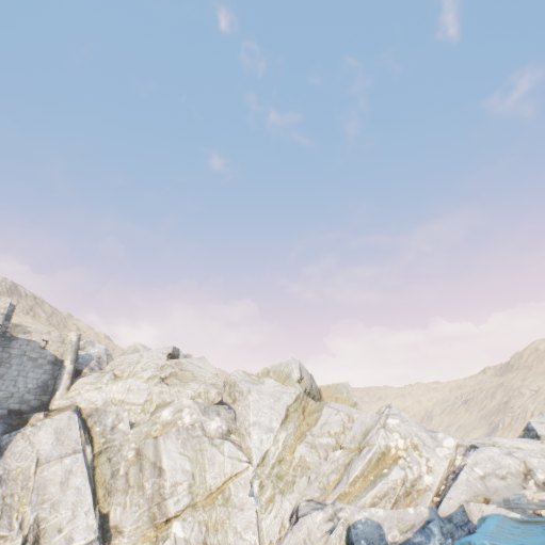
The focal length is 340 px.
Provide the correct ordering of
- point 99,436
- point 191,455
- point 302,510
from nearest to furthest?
point 302,510 → point 191,455 → point 99,436

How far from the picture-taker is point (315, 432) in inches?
1001

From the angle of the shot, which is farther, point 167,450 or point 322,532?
point 167,450

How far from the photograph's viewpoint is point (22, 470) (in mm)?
21806

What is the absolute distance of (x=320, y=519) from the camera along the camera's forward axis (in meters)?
17.9

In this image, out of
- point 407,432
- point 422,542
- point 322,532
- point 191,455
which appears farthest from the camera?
point 191,455

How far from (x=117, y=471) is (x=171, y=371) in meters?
9.08

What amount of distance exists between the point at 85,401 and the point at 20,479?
20.4ft

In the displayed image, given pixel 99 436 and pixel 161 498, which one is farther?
pixel 99 436

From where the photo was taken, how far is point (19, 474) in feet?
71.0

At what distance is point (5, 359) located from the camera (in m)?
24.9

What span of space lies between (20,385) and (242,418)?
1648 cm

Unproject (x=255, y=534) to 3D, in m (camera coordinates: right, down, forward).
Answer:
(-0.98, 15.09, 19.90)

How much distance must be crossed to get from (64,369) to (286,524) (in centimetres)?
2018

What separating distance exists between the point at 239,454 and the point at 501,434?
3190 inches

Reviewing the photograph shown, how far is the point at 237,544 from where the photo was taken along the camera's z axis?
19.7 meters

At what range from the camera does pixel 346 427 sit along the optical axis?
1025 inches

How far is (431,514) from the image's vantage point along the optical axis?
15756 millimetres

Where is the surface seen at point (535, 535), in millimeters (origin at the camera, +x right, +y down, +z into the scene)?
(4959, 4974, 6540)

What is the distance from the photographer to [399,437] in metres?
21.2

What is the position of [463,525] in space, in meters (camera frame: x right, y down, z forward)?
(8.96, 11.90, 16.29)

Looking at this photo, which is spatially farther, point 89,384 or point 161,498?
point 89,384

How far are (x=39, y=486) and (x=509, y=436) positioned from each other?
289 feet
